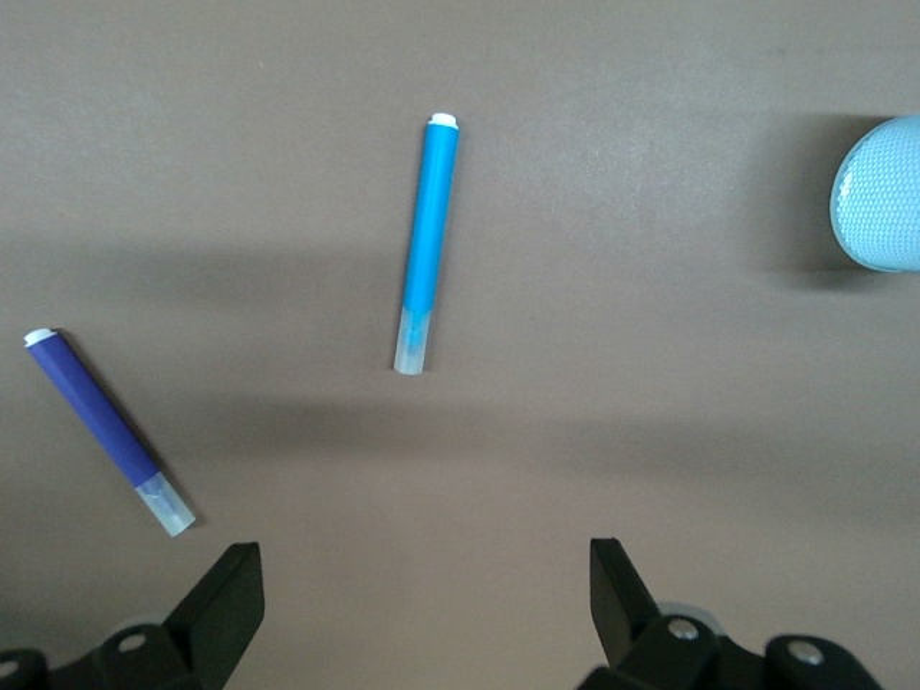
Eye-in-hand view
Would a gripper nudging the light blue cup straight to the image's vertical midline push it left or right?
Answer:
left
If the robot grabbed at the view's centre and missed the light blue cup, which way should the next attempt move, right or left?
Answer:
right
